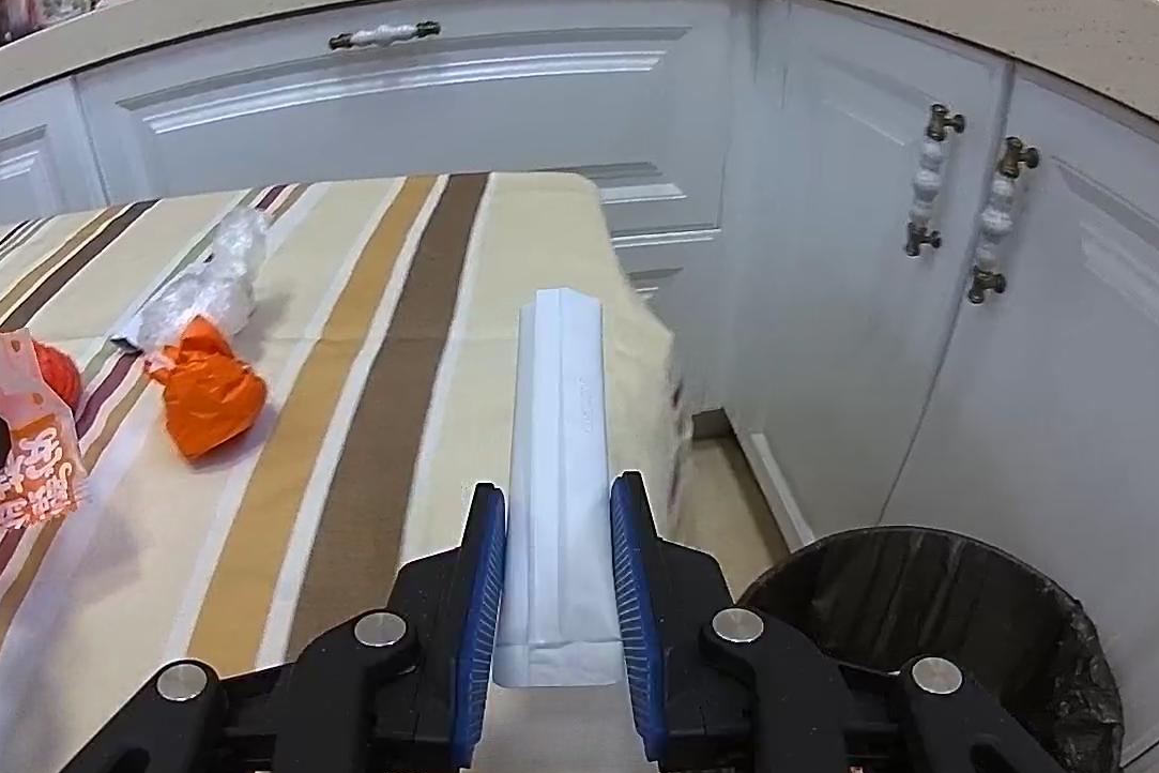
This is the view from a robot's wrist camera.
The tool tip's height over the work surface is 0.05 metres.
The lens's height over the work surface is 0.16 metres.
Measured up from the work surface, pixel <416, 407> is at 0.00 metres.
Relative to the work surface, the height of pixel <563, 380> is 0.07 metres.
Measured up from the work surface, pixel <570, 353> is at 0.07 metres.
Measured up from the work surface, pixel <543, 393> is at 0.07 metres.
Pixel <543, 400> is 0.07 metres above the work surface.
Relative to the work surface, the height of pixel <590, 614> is 0.07 metres.
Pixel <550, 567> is 0.07 metres above the work surface.
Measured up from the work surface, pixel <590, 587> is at 0.07 metres.
